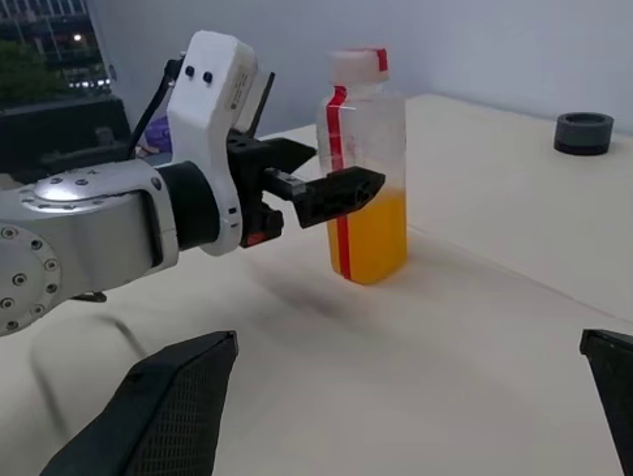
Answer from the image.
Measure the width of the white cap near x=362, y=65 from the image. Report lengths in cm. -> Approximately 2.2 centimeters
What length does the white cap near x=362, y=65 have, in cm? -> Approximately 3.7 centimeters
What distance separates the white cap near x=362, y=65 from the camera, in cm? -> Approximately 32.3 centimeters
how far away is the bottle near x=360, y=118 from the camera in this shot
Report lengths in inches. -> Approximately 12.8 inches
